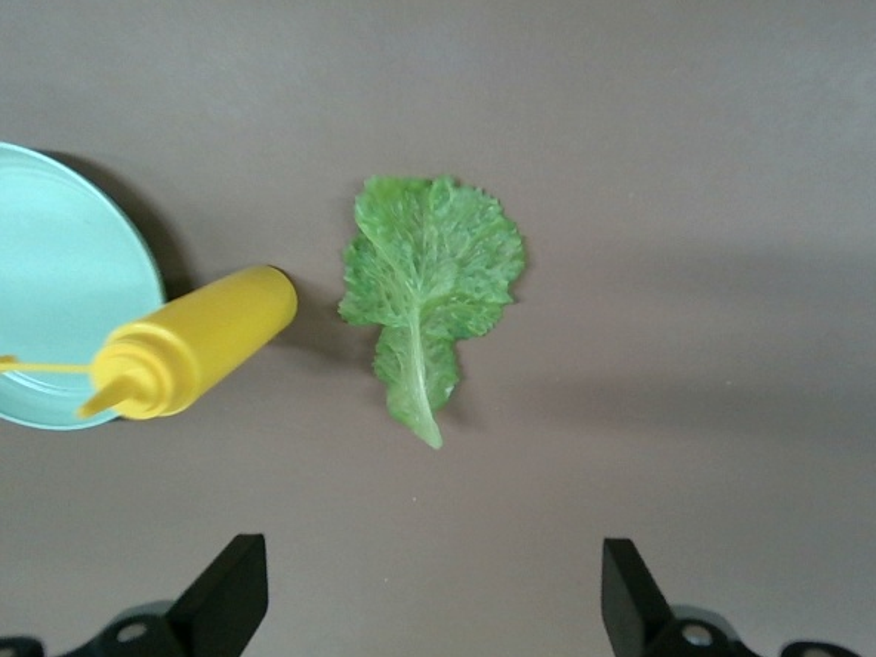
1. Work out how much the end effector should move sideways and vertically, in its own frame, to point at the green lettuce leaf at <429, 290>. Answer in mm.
Shift 17 mm to the left and 69 mm up.
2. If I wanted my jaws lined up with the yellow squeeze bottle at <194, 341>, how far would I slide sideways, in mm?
Close to 124 mm to the left.
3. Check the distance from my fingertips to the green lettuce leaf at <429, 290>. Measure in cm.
22.2 cm from the fingertips.
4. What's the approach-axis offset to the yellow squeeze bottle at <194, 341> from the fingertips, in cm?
11.7 cm more.
